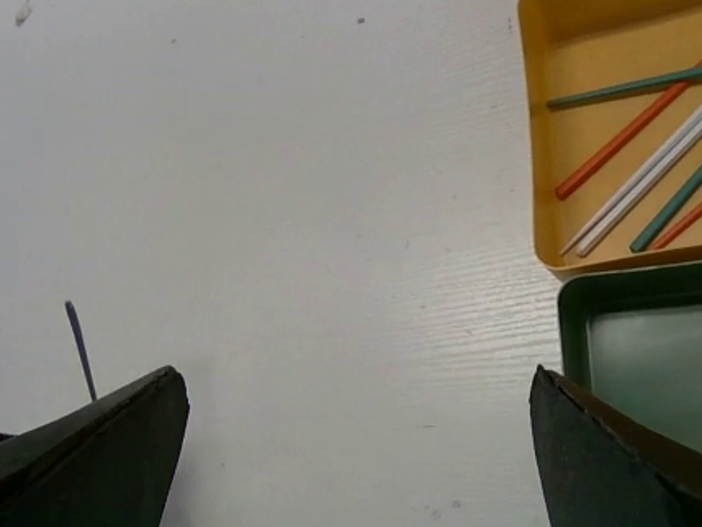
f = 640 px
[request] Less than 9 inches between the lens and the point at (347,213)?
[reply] no
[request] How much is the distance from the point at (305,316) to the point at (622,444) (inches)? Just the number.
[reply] 15.7
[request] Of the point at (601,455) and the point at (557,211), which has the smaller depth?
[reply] point at (601,455)
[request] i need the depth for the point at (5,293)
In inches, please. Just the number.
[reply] 26.5
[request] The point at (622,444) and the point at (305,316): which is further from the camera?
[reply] point at (305,316)
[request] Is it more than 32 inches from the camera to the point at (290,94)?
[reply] no
